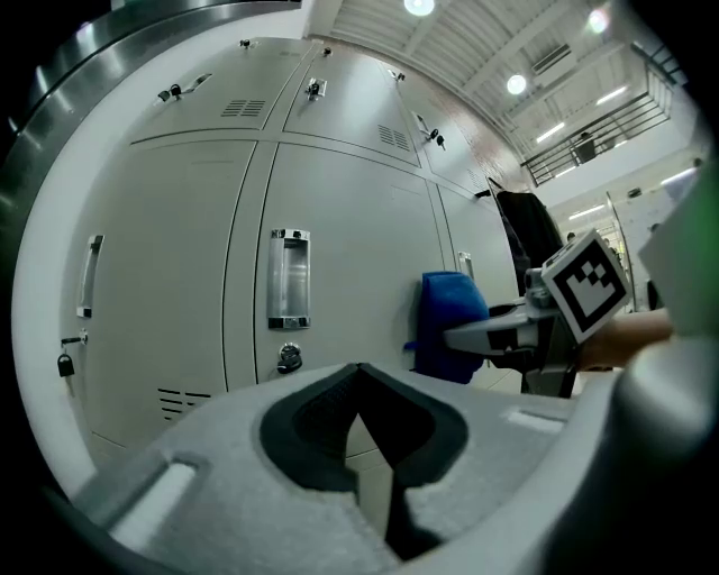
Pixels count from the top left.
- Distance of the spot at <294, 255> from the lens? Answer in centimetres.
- Roughly 17.5 cm from the viewpoint.
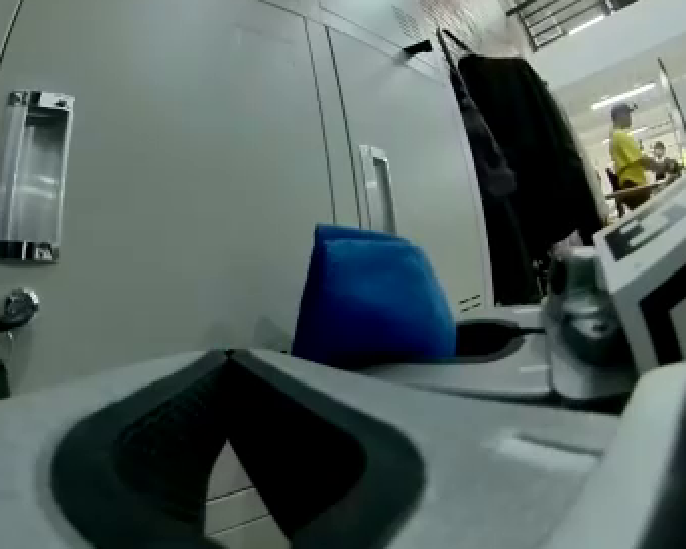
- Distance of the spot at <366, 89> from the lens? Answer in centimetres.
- Roughly 30.5 cm from the viewpoint.
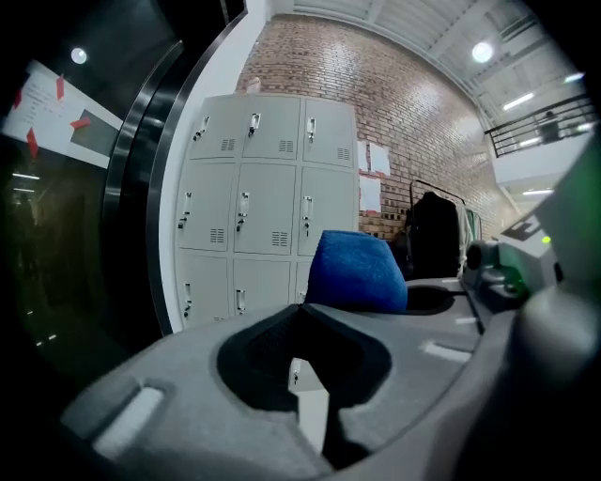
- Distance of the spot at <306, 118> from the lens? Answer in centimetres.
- Roughly 61.5 cm from the viewpoint.
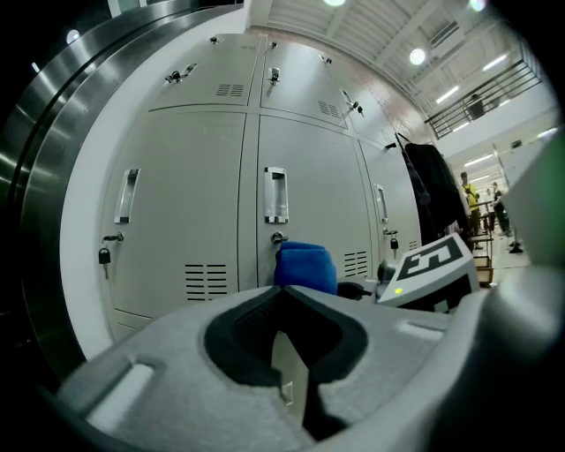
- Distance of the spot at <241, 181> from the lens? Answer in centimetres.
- Roughly 22.4 cm from the viewpoint.
